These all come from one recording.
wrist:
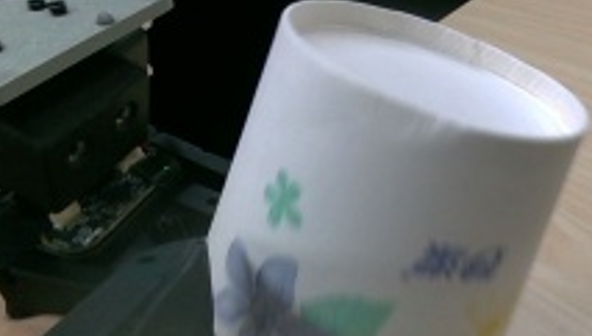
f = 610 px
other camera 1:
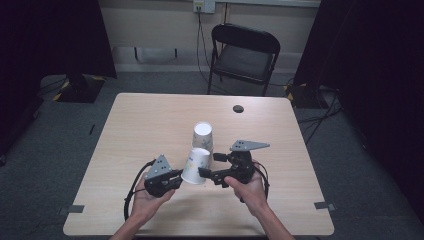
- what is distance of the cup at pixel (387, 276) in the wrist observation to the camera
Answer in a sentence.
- It's roughly 119 millimetres from the lens.
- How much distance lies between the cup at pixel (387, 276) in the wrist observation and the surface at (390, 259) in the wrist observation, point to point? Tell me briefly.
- About 4 millimetres.
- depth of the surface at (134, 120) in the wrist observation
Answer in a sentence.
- The camera is 202 millimetres from the surface at (134, 120) in the wrist observation.
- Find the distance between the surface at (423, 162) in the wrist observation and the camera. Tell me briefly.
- Roughly 110 millimetres from the viewpoint.
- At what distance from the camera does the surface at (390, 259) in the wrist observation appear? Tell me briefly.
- About 118 millimetres.
